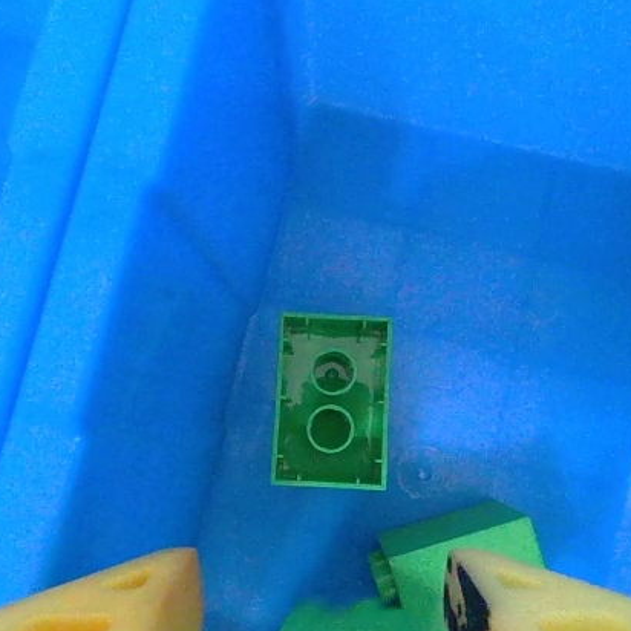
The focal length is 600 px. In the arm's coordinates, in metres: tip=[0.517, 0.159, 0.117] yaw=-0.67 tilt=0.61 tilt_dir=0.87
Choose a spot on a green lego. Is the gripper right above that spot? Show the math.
Green lego: pixel (336, 359)
Where the gripper would land: (315, 512)
Gap right in the picture ≈ 0.005 m
Gap up in the picture ≈ 0.045 m
Picture right, in the arm's axes = (cos(yaw), sin(yaw)) = (cos(-0.67), sin(-0.67)) = (0.784, -0.621)
Picture up, in the arm's axes = (-sin(yaw), cos(yaw)) = (0.621, 0.784)
Move = gap right × picture right + gap up × picture up = 0.005 × (0.784, -0.621) + 0.045 × (0.621, 0.784) = (0.032, 0.032) m
New position = tip + move = (0.517, 0.159) + (0.032, 0.032) = (0.549, 0.191) m
Length of the move = √(0.032² + 0.032²) = 0.045 m
Lined up (within 0.02 m)? 0.045 ≥ 0.02, so no
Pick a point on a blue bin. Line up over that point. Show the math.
Blue bin: pixel (542, 175)
Where the gripper would land: (315, 512)
Gap right in the picture ≈ 0.074 m
Gap up in the picture ≈ 0.106 m
Picture right, in the arm's axes = (cos(yaw), sin(yaw)) = (cos(-0.67), sin(-0.67)) = (0.784, -0.621)
Picture up, in the arm's axes = (-sin(yaw), cos(yaw)) = (0.621, 0.784)
Move = gap right × picture right + gap up × picture up = 0.074 × (0.784, -0.621) + 0.106 × (0.621, 0.784) = (0.124, 0.037) m
New position = tip + move = (0.517, 0.159) + (0.124, 0.037) = (0.641, 0.196) m
Length of the move = √(0.124² + 0.037²) = 0.129 m
Lined up before the move (within 0.02 m)? 0.129 ≥ 0.02, so no
